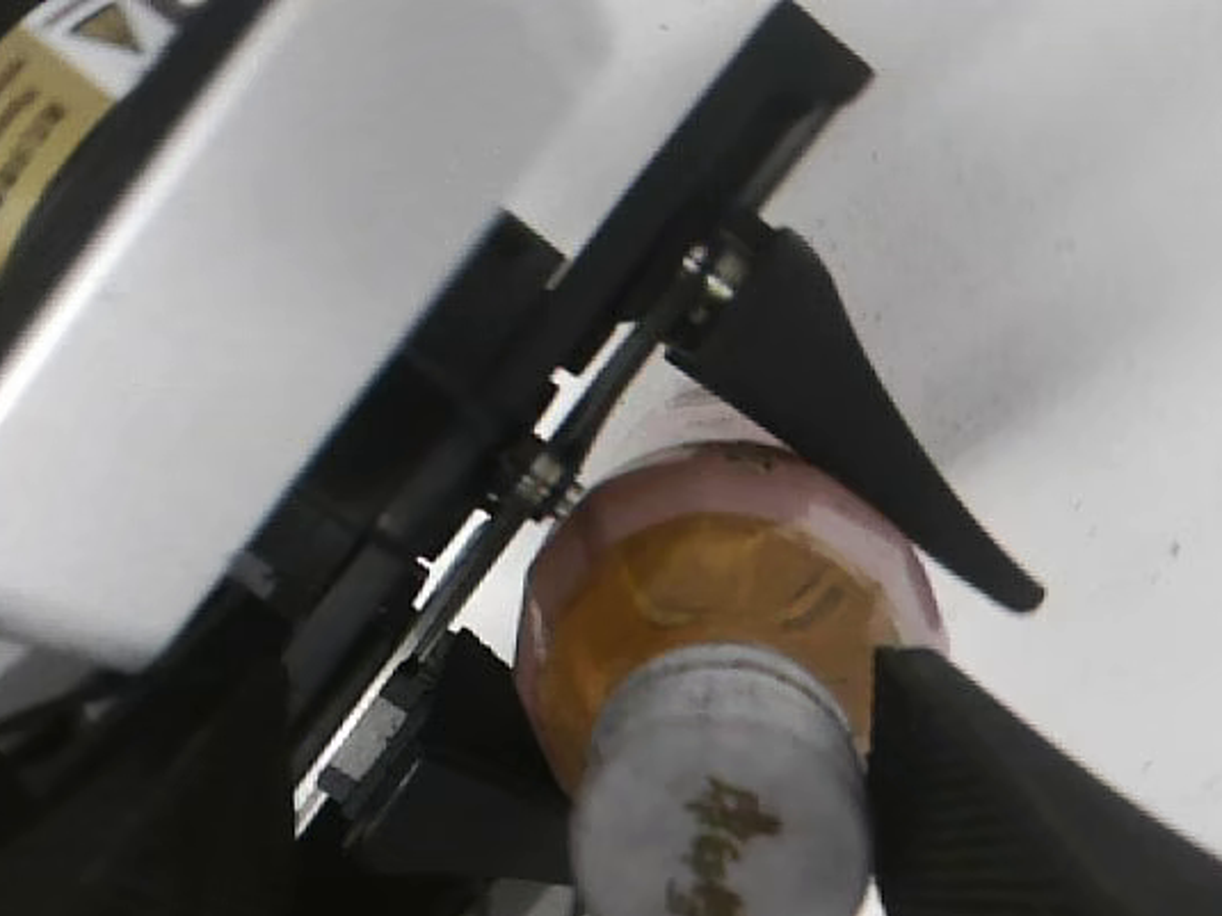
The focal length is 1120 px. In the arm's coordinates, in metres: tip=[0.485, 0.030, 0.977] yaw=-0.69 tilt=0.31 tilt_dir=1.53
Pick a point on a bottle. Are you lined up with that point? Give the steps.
Bottle: at (716, 599)
Going straight down, the gripper lands at: (586, 741)
Offset right in the picture: about 0.012 m
Offset up in the picture: about 0.010 m
Picture right, in the arm's axes = (cos(yaw), sin(yaw)) = (cos(-0.69), sin(-0.69)) = (0.771, -0.637)
Picture up, in the arm's axes = (-sin(yaw), cos(yaw)) = (0.637, 0.771)
Move = offset right * picture right + offset up * picture up = 0.012 * (0.771, -0.637) + 0.010 * (0.637, 0.771) = (0.016, 0.000) m
Target = tip + move = (0.485, 0.030) + (0.016, 0.000) = (0.501, 0.030) m
Distance to move = sqrt(0.016^2 + 0.000^2) = 0.016 m
Lined up (within 0.02 m)? 0.016 < 0.02, so yes
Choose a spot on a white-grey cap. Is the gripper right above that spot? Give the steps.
White-grey cap: at (720, 832)
Going straight down, the gripper lands at: (586, 741)
Offset right in the picture: about 0.015 m
Offset up in the picture: about -0.003 m
Picture right, in the arm's axes = (cos(yaw), sin(yaw)) = (cos(-0.69), sin(-0.69)) = (0.771, -0.637)
Picture up, in the arm's axes = (-sin(yaw), cos(yaw)) = (0.637, 0.771)
Move = offset right * picture right + offset up * picture up = 0.015 * (0.771, -0.637) + (-0.003) * (0.637, 0.771) = (0.010, -0.012) m
Target = tip + move = (0.485, 0.030) + (0.010, -0.012) = (0.495, 0.018) m
Distance to move = sqrt(0.010^2 + (-0.012)^2) = 0.016 m
Lined up (within 0.02 m)? 0.016 < 0.02, so yes
